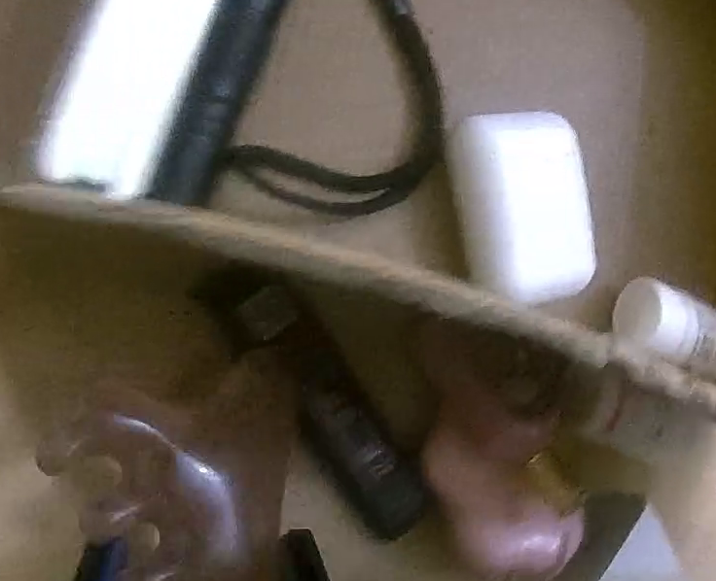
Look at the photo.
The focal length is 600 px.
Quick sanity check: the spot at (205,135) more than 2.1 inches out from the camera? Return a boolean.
True
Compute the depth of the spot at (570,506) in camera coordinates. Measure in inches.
5.7 inches
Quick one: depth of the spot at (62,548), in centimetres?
10.5 centimetres
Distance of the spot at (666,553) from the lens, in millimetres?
154 millimetres
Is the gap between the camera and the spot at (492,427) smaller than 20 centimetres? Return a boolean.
True
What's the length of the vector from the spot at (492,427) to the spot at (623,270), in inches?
3.0 inches
